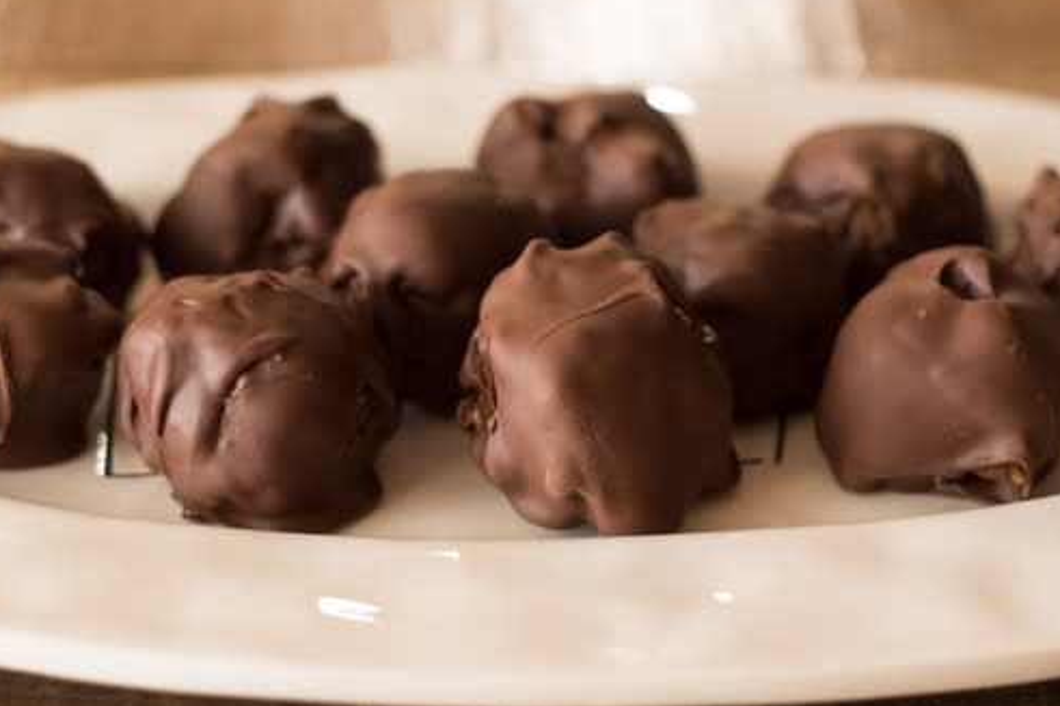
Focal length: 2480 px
Prompt: distance from camera to the chocolate truffle seen at 596,391? Answer in cm.
Response: 29.7 centimeters

Prompt: Range to pixel 566,661? Answer in cm.
Response: 27.8 centimeters

Prompt: What's the camera's distance to pixel 46,553? Answer in cm.
Response: 29.4 centimeters

Prompt: At what distance from the camera does pixel 1007,450 appear? Answer in cm.
Response: 30.7 centimeters

Prompt: Quick one: depth of pixel 31,404? Answer in cm.
Response: 32.1 centimeters

Prompt: How far apart are the chocolate truffle seen at 596,391 and pixel 566,661 in real space, point to point? Answer in cm.
Response: 3.6 centimeters

